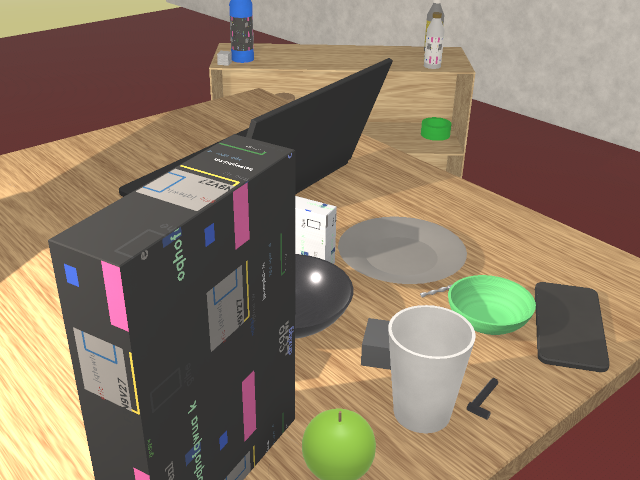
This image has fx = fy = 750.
Prompt: how far apart the plate seen at <402, 250> and the cup seen at <423, 375>
Measure in m. Leave out the unit.
Response: 0.339

Prompt: how far apart the spot at pixel <454, 302> and the bowl seen at <492, 303>
Measure in m. Leave out the unit.
Response: 0.052

Prompt: how far apart the spot at pixel <299, 180> and the phone seen at <570, 327>
Measure in m. Leave out the unit.
Response: 0.445

Prompt: how far apart the spot at pixel <303, 346> and the spot at pixel <582, 429>
Measure in m. Leave out the unit.
Response: 1.345

